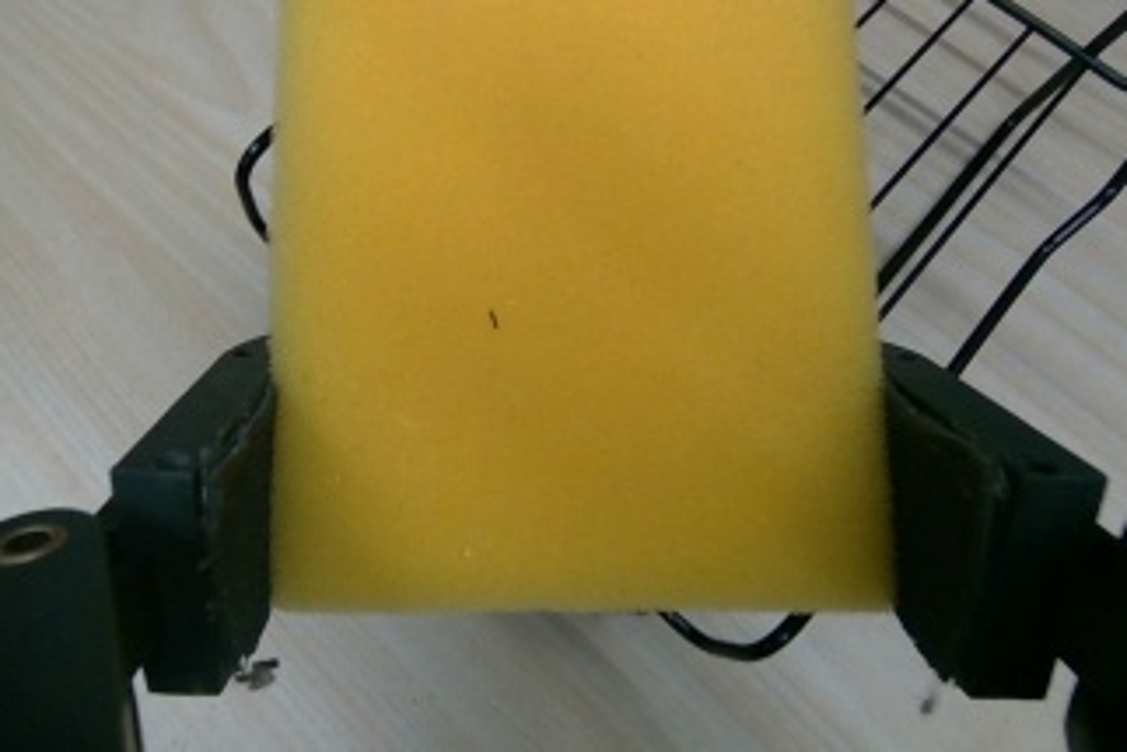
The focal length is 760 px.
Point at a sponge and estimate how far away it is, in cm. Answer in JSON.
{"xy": [579, 369], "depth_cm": 8.3}
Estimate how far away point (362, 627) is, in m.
0.18
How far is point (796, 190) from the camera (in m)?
0.09
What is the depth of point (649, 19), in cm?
8.7
